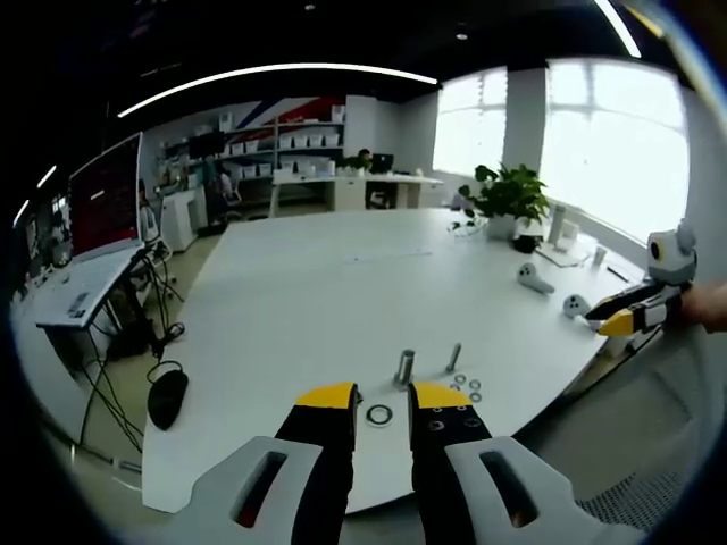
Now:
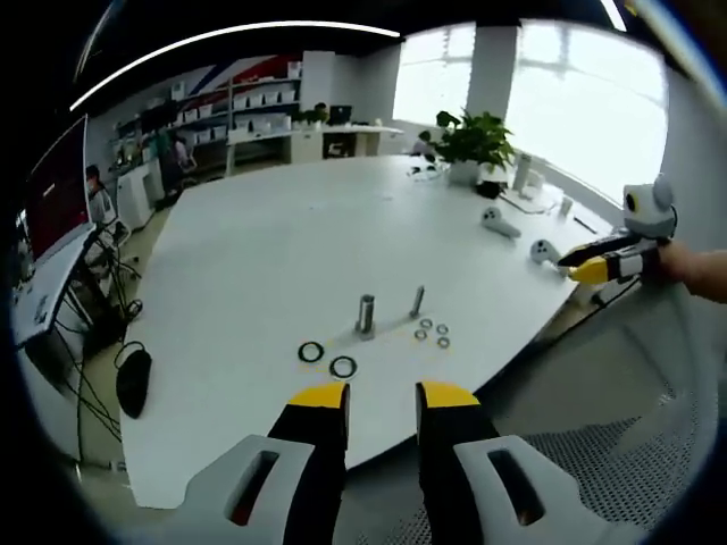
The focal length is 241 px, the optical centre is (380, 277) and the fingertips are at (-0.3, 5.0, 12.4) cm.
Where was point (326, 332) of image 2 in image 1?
[366, 380]
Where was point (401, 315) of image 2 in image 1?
[438, 369]
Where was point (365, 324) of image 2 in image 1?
[403, 376]
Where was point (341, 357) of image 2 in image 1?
[378, 405]
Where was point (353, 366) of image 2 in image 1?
[389, 414]
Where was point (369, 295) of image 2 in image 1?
[410, 350]
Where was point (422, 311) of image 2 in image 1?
[457, 367]
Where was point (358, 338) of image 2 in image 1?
[396, 389]
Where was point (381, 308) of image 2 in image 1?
[419, 362]
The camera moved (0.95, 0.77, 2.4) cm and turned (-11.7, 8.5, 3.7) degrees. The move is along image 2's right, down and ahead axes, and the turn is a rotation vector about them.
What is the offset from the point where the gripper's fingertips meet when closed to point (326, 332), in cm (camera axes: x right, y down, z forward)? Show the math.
Match in image 1: (366, 380)
Lens distortion: small
With the camera's turn undone = (366, 380) rotated by (11.7, -8.5, -3.7) degrees = (336, 329)
Disparity in x = 336 − 326 = 10 px
Pixels from centre = 336 − 380 = -44 px
Depth = (focal length × move right − pixels from centre × move ahead) / disparity = (241 × 0.95 − (-44) × 2.4) / 10 = (228.95 − (-105.6)) / 10 = 334.55 / 10 = 33.5 cm
Right of the camera ≈ -7.7 cm
Down from the camera ≈ 7.9 cm
Offset = (right, down, depth) − fingertips = (-7.7, 7.9, 33.5) − (-0.3, 5.0, 12.4) = (-7.4, 2.9, 21.1) cm
Between the fingers? no
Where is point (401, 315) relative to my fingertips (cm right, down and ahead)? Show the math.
Match in image 1: (438, 369)
Lens distortion: small
With the camera's turn undone = (438, 369) rotated by (11.7, -8.5, -3.7) degrees = (403, 312)
Disparity in y = 312 − 315 = -3 px, too small to triangulate
Estimated depth ≈ 36.9 cm
Right of the camera = (x − centre x) × depth / focal length = (401 − 380) × 36.9 / 241 = 3.2 cm
Down from the camera = (y − centre y) × depth / focal length = (315 − 277) × 36.9 / 241 = 5.8 cm
Offset = (right, down, depth) − fingertips = (3.2, 5.8, 36.9) − (-0.3, 5.0, 12.4) = (3.5, 0.8, 24.5) cm
Between the fingers? no
